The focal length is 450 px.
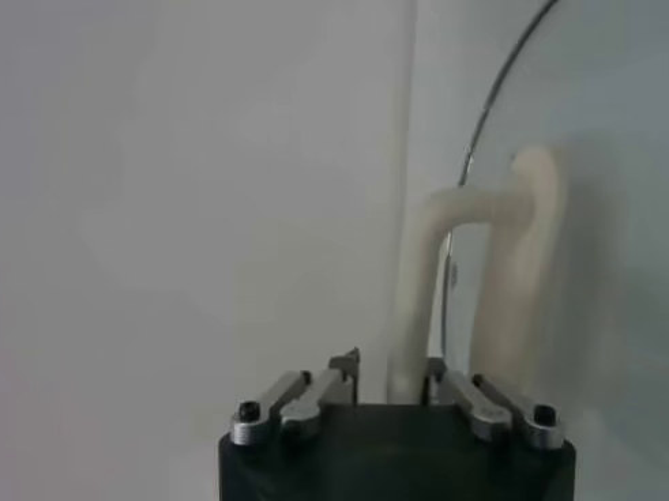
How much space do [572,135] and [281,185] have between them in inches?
14.20

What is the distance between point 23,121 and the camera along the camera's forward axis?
1.572 ft

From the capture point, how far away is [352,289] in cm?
53.8

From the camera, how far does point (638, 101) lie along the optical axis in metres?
0.142

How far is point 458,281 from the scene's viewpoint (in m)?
0.294

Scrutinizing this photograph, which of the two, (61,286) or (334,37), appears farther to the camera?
(61,286)

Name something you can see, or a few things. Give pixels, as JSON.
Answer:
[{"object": "handle", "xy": [409, 294]}]

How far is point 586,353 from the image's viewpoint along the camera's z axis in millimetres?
167

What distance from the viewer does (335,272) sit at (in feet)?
1.743

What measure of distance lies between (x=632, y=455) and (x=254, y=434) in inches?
5.07

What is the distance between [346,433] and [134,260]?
0.439 metres

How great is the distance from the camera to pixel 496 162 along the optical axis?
24.7cm

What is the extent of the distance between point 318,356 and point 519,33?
433 millimetres

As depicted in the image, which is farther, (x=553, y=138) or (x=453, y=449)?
(x=553, y=138)

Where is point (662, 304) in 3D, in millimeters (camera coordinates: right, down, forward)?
(103, 17, 132)

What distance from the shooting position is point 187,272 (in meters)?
0.528

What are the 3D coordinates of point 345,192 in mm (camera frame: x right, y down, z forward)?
(13, -65, 504)

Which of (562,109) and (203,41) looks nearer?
(562,109)
